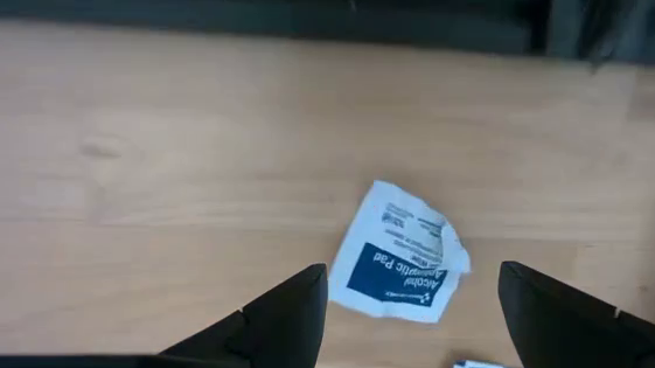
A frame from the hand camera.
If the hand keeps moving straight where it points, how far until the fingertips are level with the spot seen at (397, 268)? roughly 0.027 m
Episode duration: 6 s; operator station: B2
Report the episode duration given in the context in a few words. 6 s
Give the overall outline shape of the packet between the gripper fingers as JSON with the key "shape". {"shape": "roughly square"}
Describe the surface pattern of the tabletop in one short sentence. The tabletop has a light wood grain pattern.
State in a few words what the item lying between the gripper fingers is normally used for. Cleaning and disinfecting skin
